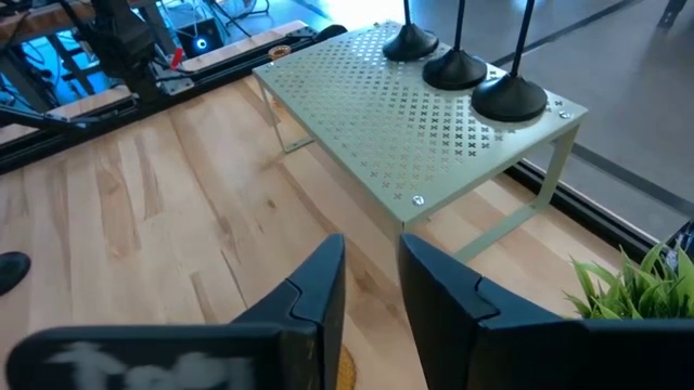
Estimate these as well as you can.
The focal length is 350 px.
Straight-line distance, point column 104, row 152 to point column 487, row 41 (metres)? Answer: About 2.476 metres
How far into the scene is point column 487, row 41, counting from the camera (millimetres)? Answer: About 2402 millimetres
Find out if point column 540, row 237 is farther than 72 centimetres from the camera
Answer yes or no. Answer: No
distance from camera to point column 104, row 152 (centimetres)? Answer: About 61.9 centimetres
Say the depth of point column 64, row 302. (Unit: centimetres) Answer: About 41.4 centimetres
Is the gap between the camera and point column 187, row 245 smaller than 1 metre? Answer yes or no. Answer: Yes
